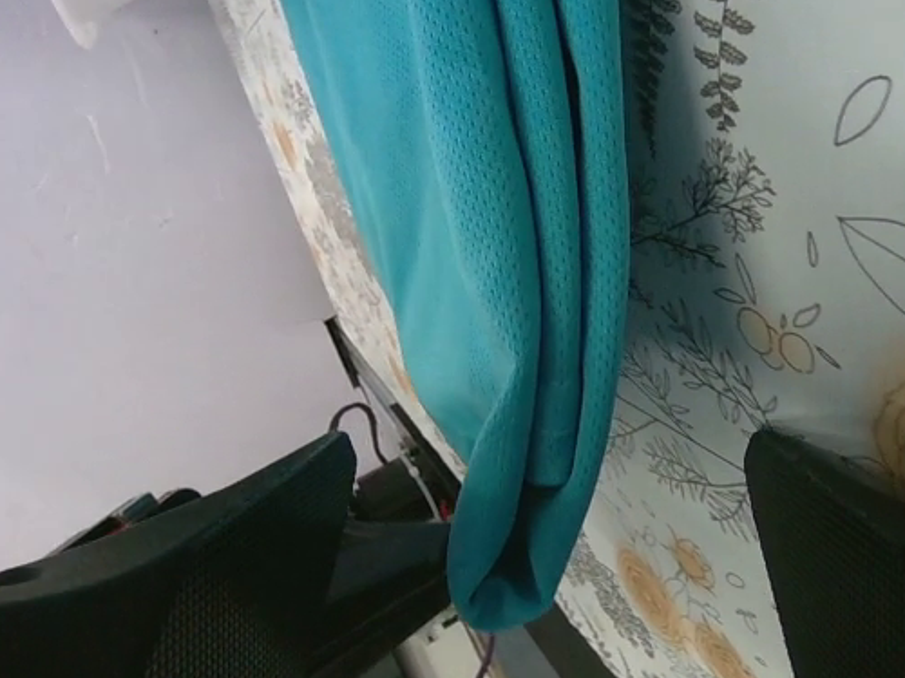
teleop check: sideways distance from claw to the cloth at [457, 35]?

Estimate: 1.4 centimetres to the left.

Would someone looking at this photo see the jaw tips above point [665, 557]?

Yes.

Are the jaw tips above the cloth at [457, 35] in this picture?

No.

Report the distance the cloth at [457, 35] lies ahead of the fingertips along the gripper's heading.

2.3 centimetres forward.

